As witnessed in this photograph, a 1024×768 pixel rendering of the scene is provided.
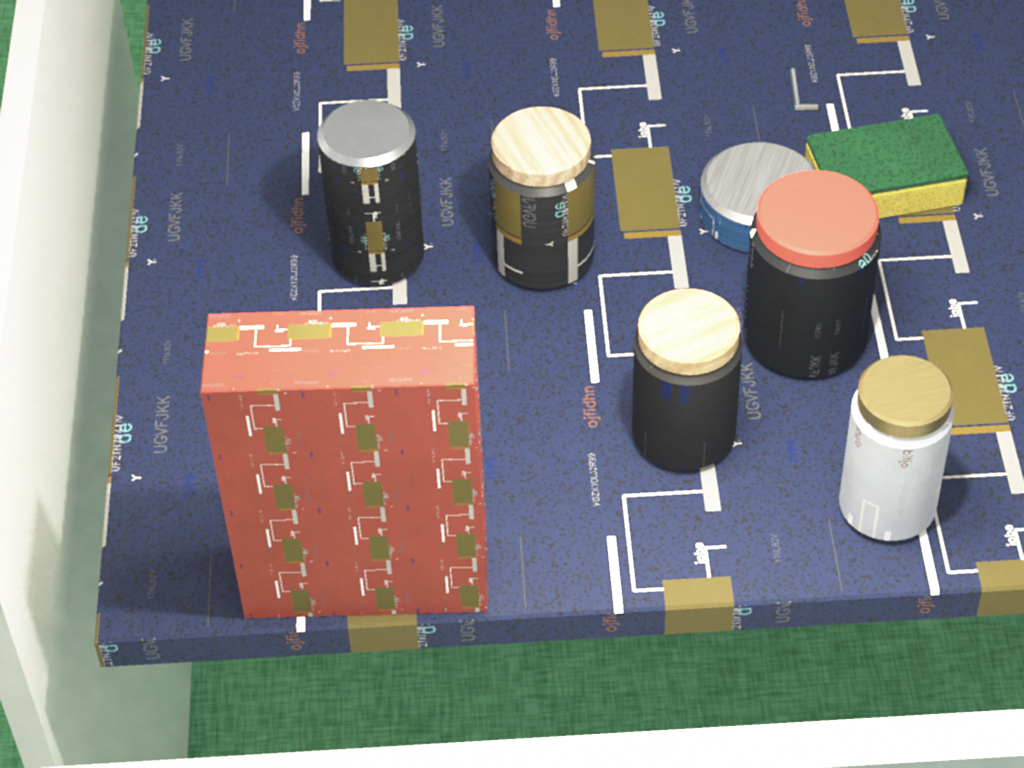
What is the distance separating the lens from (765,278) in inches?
57.78

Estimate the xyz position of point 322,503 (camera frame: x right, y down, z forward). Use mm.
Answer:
(-110, 70, 1319)

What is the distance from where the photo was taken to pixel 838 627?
7.200ft

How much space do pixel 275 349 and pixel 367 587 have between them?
0.193 m

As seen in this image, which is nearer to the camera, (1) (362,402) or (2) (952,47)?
(1) (362,402)

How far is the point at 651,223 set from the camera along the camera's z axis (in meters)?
1.624

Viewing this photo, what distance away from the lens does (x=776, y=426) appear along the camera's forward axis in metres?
1.496

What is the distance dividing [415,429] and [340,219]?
0.315 meters

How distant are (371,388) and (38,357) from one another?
354 millimetres

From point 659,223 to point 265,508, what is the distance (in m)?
0.435

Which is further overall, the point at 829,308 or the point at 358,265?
the point at 358,265

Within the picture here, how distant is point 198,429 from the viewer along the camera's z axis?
1507 mm

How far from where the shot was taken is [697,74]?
1.728 meters

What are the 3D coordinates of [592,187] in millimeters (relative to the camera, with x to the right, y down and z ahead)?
(55, -134, 1537)

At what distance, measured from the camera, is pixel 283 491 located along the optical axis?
1.310 m

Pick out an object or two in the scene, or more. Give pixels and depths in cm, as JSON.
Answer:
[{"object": "sponge", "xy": [896, 163], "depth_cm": 161.2}]

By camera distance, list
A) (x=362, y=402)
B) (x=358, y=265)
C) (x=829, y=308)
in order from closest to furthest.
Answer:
1. (x=362, y=402)
2. (x=829, y=308)
3. (x=358, y=265)

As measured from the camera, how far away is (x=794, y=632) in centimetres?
219.2
